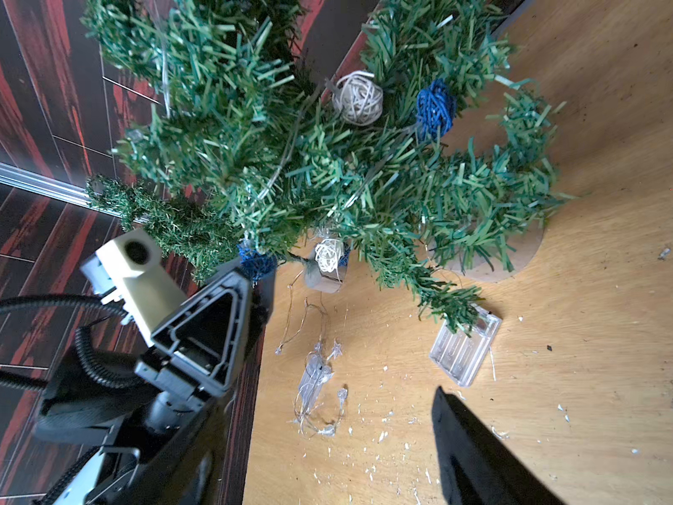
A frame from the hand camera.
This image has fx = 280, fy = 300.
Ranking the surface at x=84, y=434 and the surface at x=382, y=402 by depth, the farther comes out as the surface at x=382, y=402.
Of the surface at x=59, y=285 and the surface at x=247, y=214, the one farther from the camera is the surface at x=59, y=285.
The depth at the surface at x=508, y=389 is 27.7 centimetres.
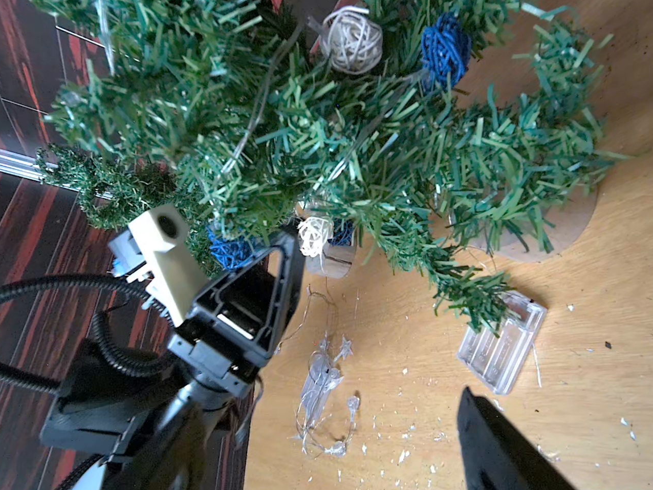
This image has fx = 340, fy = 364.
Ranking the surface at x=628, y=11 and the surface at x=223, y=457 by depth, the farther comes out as the surface at x=223, y=457.
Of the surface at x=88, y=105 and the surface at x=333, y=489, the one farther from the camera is the surface at x=333, y=489.
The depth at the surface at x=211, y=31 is 14.2 centimetres.
